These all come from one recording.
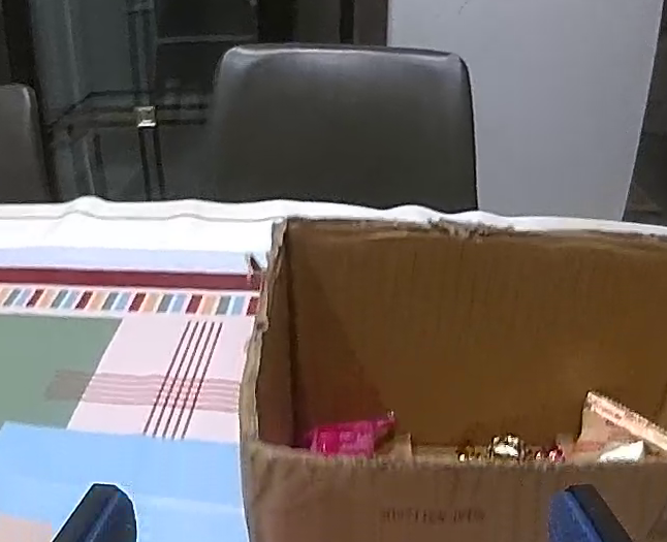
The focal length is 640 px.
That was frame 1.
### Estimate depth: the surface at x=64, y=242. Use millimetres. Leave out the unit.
595

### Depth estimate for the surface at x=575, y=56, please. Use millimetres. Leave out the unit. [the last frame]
1244

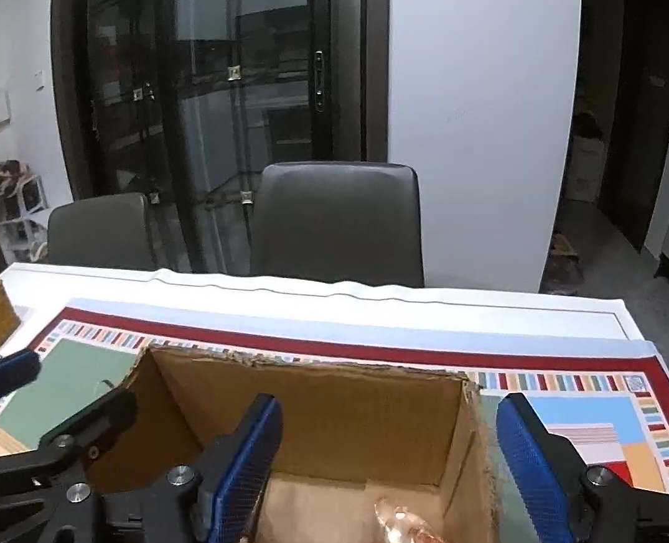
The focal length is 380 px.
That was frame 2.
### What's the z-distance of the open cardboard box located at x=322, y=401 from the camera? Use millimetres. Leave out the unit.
248

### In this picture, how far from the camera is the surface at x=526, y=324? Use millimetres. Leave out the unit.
477

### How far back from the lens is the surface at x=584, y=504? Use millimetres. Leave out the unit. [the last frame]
60

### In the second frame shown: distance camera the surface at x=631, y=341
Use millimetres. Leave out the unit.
415

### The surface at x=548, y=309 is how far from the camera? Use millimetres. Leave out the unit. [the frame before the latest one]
310

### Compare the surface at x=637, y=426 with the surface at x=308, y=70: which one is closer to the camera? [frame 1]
surface at x=637, y=426

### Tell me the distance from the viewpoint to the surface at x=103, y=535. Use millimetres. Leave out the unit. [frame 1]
94

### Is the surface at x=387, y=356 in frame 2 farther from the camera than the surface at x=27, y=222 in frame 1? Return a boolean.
false

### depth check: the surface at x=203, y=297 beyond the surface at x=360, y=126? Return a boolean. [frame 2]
false

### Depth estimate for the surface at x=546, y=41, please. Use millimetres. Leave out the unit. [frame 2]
882

